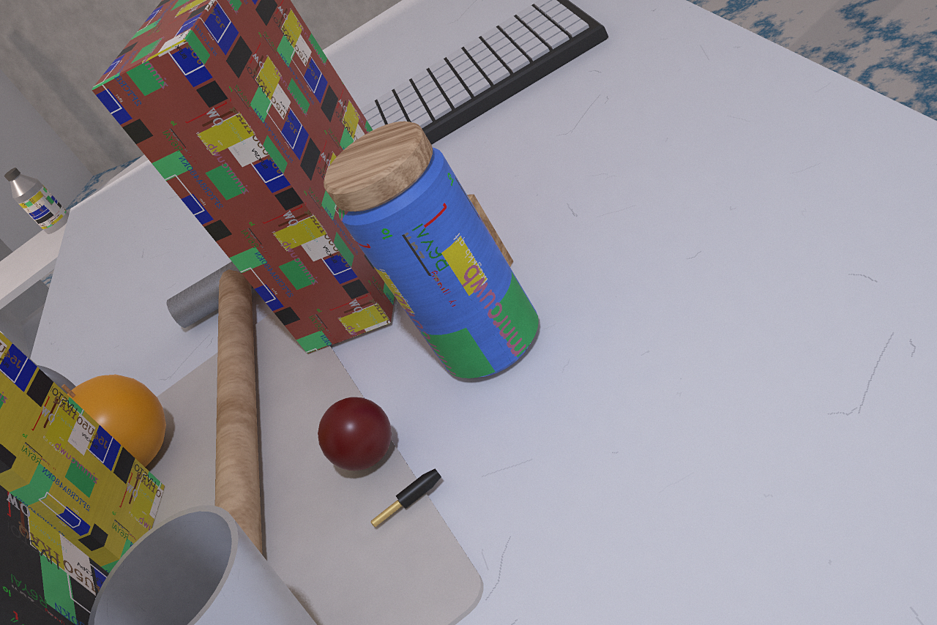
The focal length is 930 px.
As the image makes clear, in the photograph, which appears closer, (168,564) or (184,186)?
(168,564)

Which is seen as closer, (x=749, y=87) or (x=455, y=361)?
(x=455, y=361)

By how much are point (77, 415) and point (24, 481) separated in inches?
2.47

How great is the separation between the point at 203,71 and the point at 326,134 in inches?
4.92

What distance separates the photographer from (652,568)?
1.258 feet

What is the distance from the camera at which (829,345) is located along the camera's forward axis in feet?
1.394

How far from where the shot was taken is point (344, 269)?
581 mm

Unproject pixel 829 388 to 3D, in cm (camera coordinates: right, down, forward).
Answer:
(15.8, 3.4, 40.7)

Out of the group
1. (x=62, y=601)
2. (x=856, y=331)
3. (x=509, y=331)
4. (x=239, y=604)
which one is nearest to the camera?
(x=239, y=604)

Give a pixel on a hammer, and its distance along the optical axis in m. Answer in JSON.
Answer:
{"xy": [230, 390], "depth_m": 0.593}

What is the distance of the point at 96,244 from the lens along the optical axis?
3.319 feet

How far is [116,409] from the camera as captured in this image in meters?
0.586

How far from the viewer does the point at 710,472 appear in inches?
15.93

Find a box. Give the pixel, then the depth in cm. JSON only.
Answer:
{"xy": [254, 152], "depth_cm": 53.1}

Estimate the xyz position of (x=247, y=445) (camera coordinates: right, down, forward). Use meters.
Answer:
(-0.131, 0.079, 0.550)

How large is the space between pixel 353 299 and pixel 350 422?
12.7cm

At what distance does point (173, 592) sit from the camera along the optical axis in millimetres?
399

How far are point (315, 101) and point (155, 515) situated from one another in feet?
0.935

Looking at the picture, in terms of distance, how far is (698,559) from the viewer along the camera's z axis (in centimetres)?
37.6
